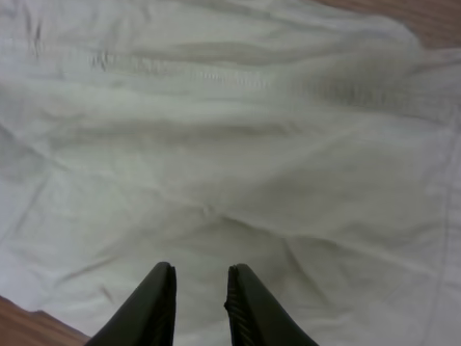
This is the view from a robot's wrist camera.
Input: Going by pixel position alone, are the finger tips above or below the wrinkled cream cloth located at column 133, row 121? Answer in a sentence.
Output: In the photo, the finger tips are below the wrinkled cream cloth located at column 133, row 121.
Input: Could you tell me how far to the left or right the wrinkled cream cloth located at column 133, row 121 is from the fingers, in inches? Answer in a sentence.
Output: The TCP must translate sideways to align with the wrinkled cream cloth located at column 133, row 121, by 2.1in left.
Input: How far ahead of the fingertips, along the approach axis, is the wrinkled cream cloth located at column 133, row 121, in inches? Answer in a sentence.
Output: Projected onto the approach axis, the distance from the fingertips to the wrinkled cream cloth located at column 133, row 121 comes to 6.8in.
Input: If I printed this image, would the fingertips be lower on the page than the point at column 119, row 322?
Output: No.
